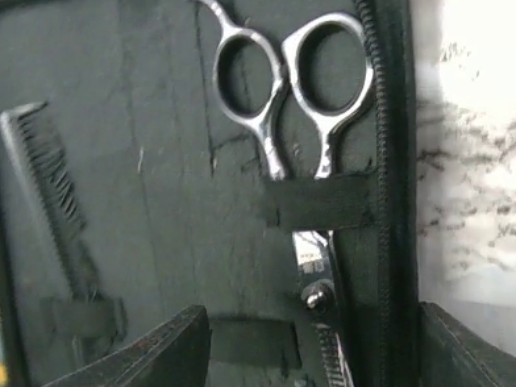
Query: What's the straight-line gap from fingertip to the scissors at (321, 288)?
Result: It measures 0.011 meters.
